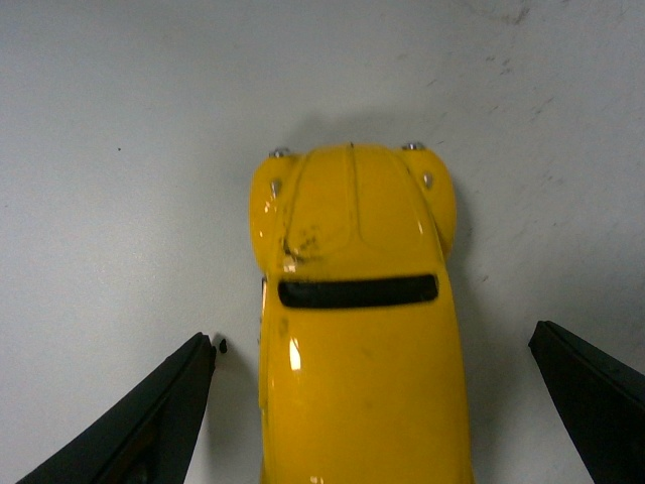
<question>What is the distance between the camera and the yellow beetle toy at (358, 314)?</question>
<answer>77 mm</answer>
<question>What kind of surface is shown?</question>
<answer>A plain, light grey surface with some scuffs</answer>
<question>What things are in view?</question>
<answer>A yellow toy car sits between two black gripper fingers on a pale surface.</answer>
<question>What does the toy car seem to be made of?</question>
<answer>Glossy painted metal or plastic</answer>
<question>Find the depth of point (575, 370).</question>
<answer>83 mm</answer>
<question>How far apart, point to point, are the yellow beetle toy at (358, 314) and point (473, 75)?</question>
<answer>83 mm</answer>
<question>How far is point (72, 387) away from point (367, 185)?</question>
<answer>90 mm</answer>
